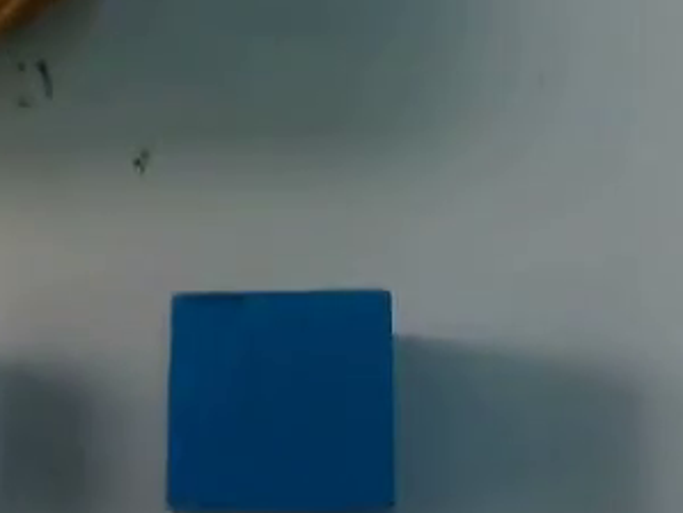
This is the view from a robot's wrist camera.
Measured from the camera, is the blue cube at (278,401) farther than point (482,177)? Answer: no
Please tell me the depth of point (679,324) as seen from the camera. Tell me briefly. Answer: From where the picture was taken, point (679,324) is about 35.8 cm away.
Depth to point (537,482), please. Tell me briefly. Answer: The z-distance from the camera to point (537,482) is 34.8 cm.
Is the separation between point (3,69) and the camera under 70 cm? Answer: yes
